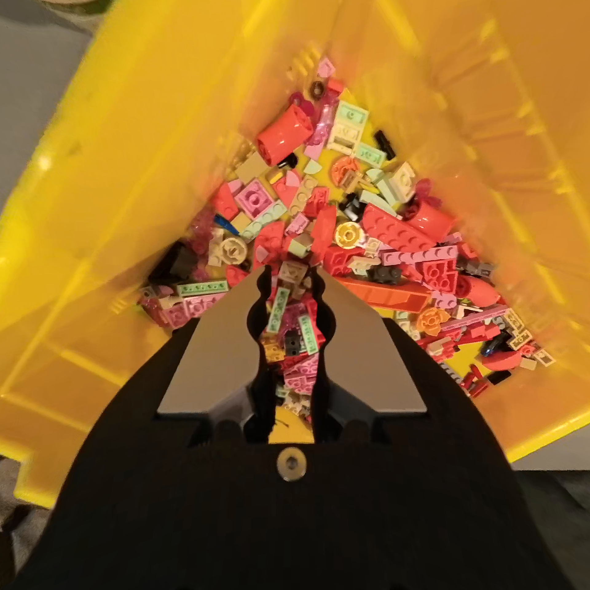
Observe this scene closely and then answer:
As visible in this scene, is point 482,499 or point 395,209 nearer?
point 482,499

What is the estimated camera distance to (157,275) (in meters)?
0.15

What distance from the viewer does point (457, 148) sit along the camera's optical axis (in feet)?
0.33

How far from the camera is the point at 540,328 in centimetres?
16.7

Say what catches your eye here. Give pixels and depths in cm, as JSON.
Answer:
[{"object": "yellow bin", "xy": [134, 134], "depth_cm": 5.6}, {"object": "red cylinder", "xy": [284, 135], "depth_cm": 12.1}, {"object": "tan plate", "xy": [292, 270], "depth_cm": 15.5}]

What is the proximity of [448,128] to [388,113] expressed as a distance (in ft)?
0.11

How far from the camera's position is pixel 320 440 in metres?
0.21

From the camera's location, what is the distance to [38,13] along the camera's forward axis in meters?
0.11

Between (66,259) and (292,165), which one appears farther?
(292,165)

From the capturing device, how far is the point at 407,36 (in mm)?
79

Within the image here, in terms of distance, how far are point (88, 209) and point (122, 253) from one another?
0.04 metres

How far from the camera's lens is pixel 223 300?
0.342 ft

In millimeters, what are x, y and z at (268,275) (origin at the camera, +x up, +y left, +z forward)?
(10, 13, 125)

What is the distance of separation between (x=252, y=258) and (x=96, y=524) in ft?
0.43

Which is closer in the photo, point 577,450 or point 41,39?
point 41,39

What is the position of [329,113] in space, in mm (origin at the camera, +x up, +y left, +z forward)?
(90, -17, 122)

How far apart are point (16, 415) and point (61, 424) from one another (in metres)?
0.01

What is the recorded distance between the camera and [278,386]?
20.2 centimetres
